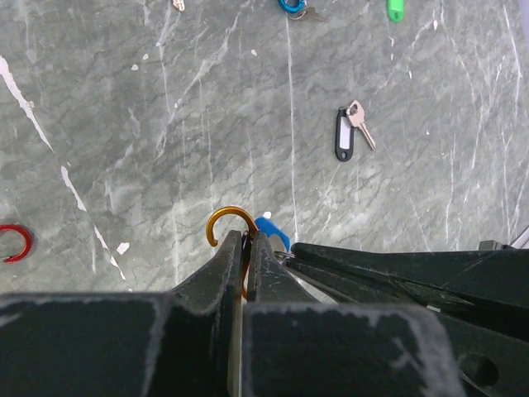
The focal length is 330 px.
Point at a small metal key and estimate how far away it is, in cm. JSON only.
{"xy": [355, 111], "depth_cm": 30.7}
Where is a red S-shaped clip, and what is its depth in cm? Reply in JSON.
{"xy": [15, 227], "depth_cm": 18.6}
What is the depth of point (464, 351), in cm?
9.4
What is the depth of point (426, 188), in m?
0.37
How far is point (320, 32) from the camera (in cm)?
28.7
